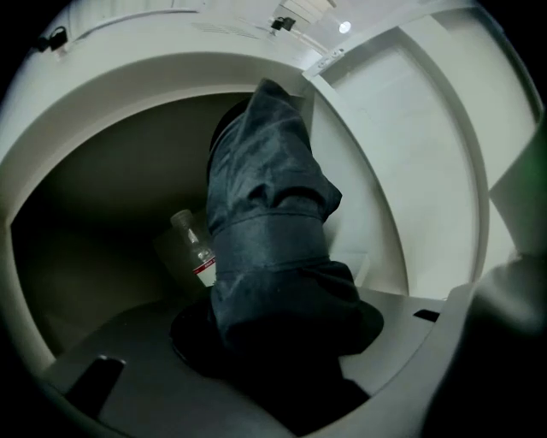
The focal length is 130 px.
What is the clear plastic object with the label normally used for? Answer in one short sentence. It is normally used to hold a drink.
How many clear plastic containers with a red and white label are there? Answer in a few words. Just one
Estimate depth: the point at column 206, row 268. [m] 0.176 metres
Find out if the bottle near column 198, row 256 is farther than 0.09 metres from the camera yes
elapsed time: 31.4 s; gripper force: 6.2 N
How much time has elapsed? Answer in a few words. 31.4 s
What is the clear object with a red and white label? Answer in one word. Bottle
